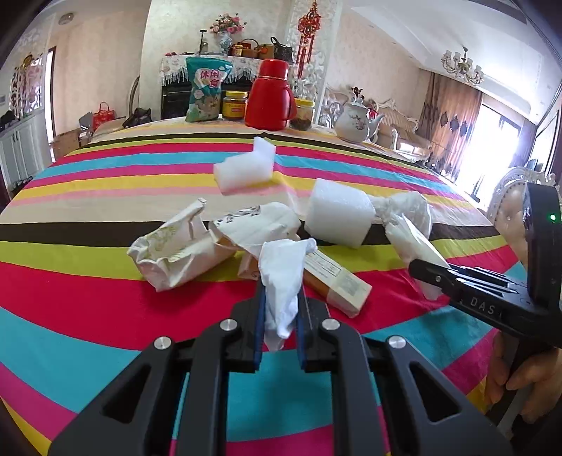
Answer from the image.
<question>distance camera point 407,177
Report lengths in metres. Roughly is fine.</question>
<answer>0.53 m</answer>
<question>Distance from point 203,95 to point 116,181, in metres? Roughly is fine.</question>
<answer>0.46 m</answer>
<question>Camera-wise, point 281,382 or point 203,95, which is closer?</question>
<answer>point 281,382</answer>
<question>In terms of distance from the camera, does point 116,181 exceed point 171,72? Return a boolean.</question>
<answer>false</answer>
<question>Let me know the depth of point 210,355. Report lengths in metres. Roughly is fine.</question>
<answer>0.06 m</answer>
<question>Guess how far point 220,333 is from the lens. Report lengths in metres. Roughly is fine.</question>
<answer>0.07 m</answer>
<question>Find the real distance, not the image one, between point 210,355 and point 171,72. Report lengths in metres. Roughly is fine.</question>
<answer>2.42 m</answer>
